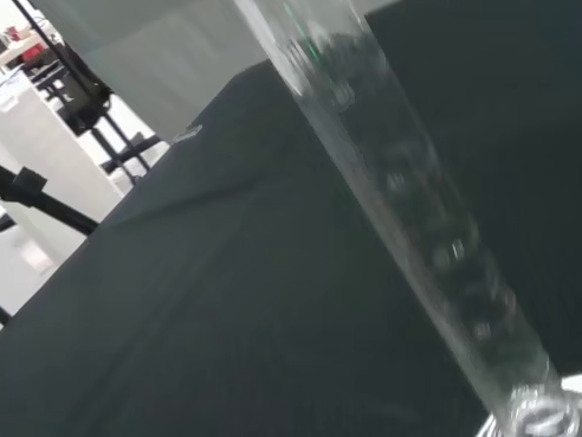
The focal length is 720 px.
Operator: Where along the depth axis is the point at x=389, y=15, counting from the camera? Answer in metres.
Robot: Approximately 0.836 m.
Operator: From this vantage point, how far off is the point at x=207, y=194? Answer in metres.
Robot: Roughly 0.685 m.
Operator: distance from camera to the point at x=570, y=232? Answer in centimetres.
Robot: 35.7 cm.
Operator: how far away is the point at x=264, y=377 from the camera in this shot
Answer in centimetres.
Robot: Maybe 40.1 cm.
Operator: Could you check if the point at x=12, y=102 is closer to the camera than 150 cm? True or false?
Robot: False
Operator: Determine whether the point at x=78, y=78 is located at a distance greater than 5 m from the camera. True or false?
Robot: False
